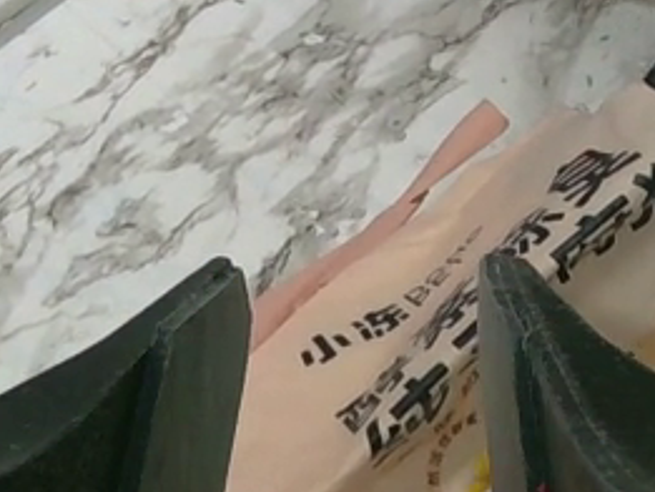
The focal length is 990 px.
- lens-to-pixel <460, 74> distance: 49.4cm
- estimated 3D distance, pixel <106, 74> to pixel <109, 61>: 0.9cm
- pixel <257, 327> depth estimate: 30.4cm
- sensor-to-pixel <540, 390> distance: 9.3cm
